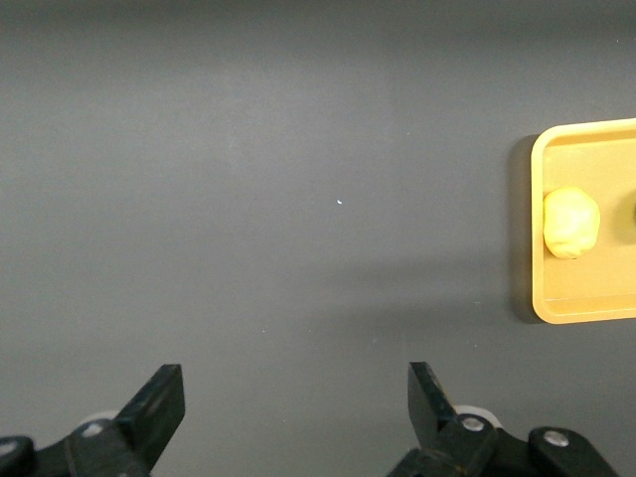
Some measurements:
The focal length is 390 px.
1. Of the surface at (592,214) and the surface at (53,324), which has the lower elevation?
the surface at (53,324)
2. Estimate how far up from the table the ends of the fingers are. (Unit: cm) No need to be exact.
about 38 cm
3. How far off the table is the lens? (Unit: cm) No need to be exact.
about 53 cm
